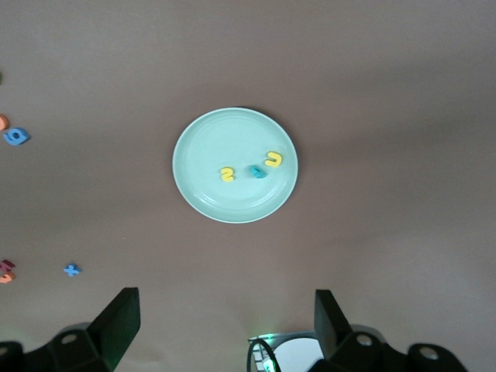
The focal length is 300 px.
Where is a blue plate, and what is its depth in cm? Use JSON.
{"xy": [233, 137], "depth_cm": 47.6}
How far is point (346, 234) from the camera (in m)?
0.56
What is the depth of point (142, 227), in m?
0.56
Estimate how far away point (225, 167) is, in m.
0.50
